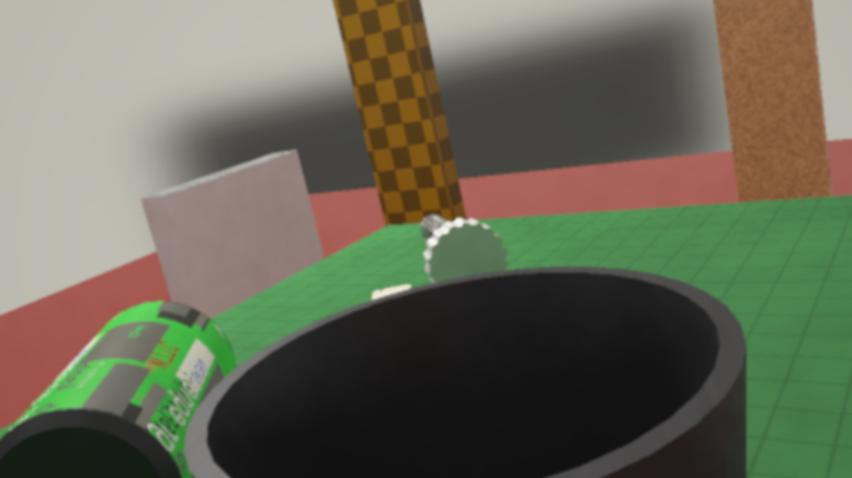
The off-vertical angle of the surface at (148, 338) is 66°.
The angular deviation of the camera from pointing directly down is 76°.
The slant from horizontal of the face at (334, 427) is 83°.
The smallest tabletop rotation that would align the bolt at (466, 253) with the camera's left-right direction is 80°.
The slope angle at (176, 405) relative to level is 63°.
